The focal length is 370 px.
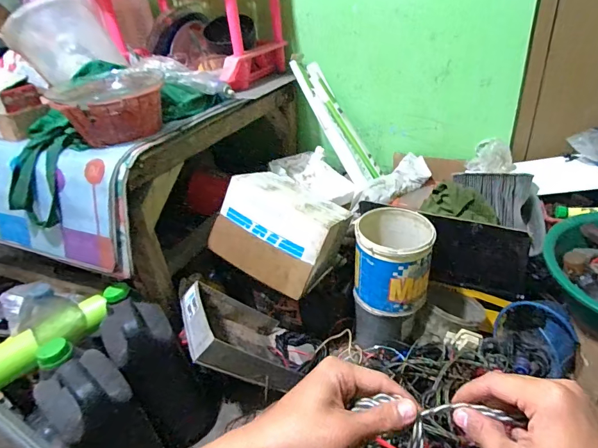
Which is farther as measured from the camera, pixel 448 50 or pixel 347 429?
pixel 448 50

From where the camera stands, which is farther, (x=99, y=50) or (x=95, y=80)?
(x=99, y=50)

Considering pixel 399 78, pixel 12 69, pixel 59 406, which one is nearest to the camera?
pixel 59 406

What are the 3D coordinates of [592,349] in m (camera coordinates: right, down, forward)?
(0.647, 0.274, 0.779)

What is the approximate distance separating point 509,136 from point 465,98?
0.18 m

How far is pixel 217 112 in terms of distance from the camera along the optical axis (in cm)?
90.3

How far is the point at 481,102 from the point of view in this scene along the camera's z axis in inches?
40.74

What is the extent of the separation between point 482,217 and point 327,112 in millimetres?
549

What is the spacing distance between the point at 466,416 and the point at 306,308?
29.67 inches

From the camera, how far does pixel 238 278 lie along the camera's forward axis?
113.0cm

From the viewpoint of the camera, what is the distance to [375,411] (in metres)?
0.29

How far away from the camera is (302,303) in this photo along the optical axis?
3.384 feet

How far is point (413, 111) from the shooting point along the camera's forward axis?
1.15 m

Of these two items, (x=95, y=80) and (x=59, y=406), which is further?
(x=95, y=80)

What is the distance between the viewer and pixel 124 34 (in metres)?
1.21

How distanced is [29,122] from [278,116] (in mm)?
645

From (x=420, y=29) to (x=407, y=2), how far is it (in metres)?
0.09

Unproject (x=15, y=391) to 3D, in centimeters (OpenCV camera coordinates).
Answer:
(-60.5, 35.5, 91.4)

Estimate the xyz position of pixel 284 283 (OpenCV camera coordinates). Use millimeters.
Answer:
(-27, 131, 873)

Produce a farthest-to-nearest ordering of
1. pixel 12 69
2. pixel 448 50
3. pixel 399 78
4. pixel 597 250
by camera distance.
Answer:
pixel 399 78 > pixel 448 50 > pixel 12 69 > pixel 597 250

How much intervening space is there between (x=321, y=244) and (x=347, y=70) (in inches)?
25.28

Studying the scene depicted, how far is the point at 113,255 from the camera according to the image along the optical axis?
0.78 meters

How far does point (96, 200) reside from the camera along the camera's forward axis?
75.0 cm
